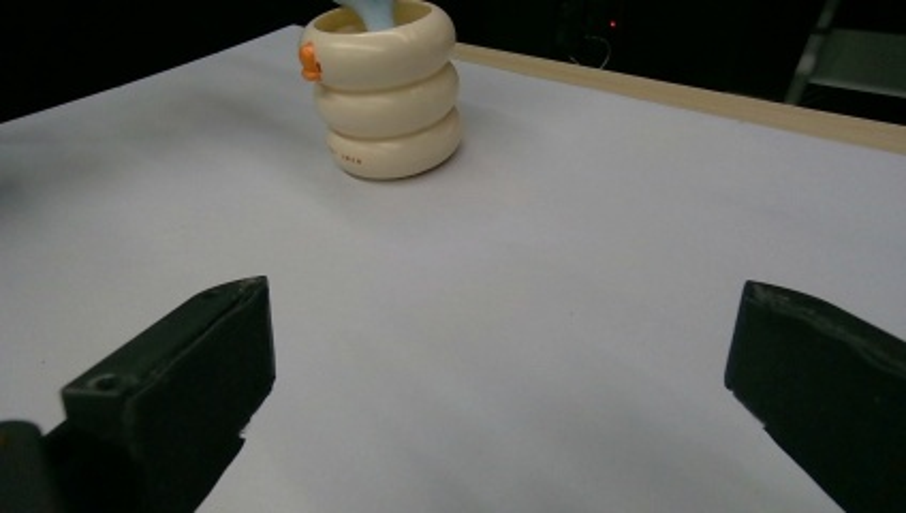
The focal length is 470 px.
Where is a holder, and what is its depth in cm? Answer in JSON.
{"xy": [387, 90], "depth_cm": 29.0}
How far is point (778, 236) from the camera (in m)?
0.257
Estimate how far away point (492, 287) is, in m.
0.248
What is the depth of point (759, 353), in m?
0.076
